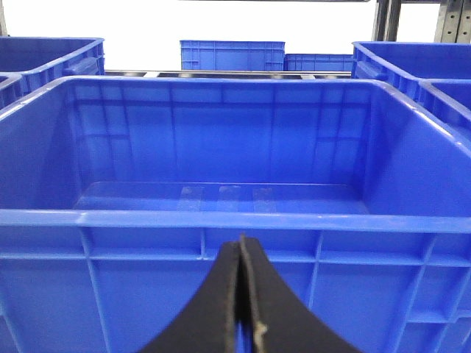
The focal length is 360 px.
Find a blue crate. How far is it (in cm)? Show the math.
Location: (218, 55)
Opposite edges: (181, 55), (283, 56)
Apparent size = sqrt((283 - 181)**2 + (56 - 55)**2) = 102 px
Physical size ~ 38.5 cm
Depth = focal length * physical size / apparent size = 360 * 38.5 / 102 = 135.9 cm
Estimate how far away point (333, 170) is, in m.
0.519
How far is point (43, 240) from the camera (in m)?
0.209
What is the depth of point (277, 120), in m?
0.486
